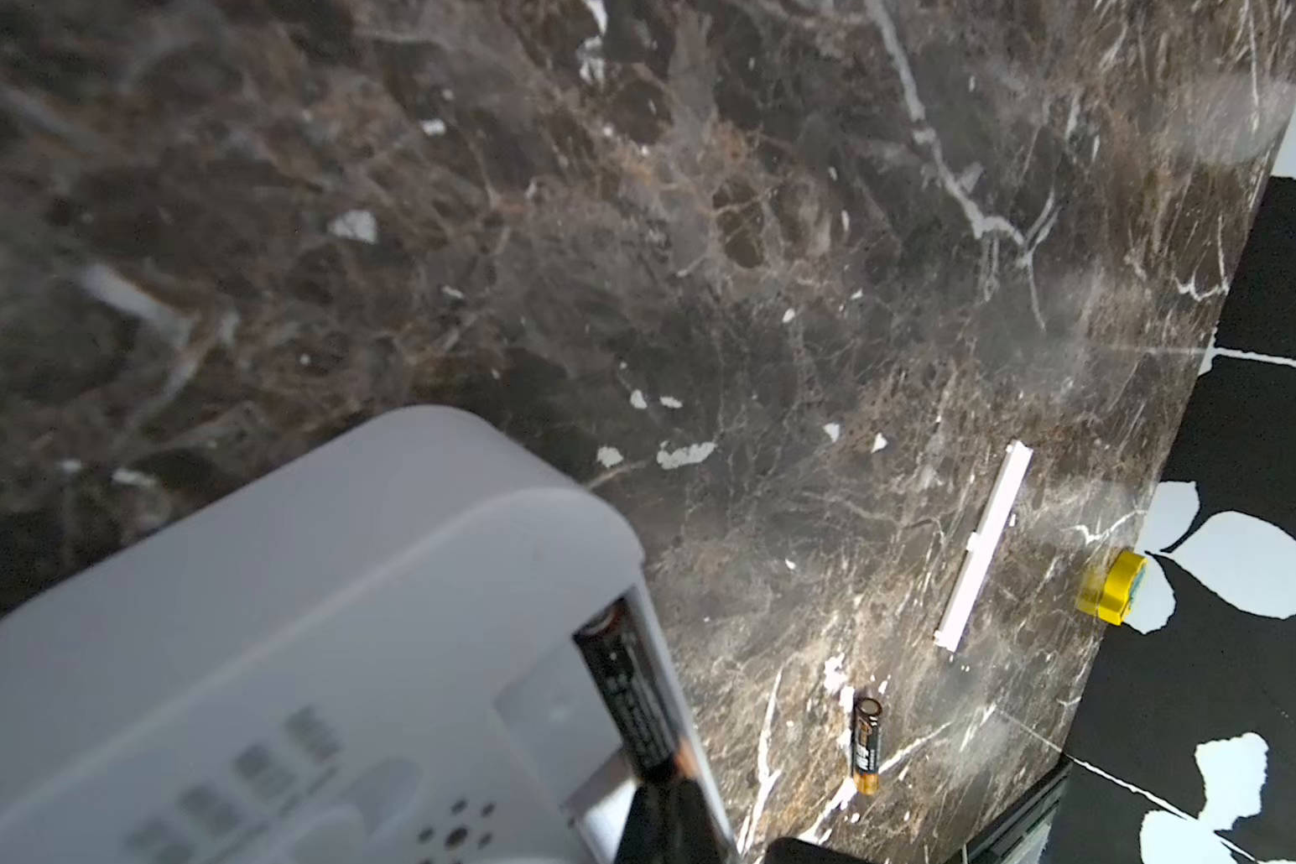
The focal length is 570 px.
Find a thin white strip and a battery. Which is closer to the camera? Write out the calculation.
Thin white strip: pixel (981, 544), depth ≈ 26.3 cm
Battery: pixel (864, 712), depth ≈ 22.7 cm
Compare the depths: 22.7 < 26.3
Answer: battery
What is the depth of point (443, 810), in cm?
6.3
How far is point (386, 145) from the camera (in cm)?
8.3
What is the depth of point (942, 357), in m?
0.20
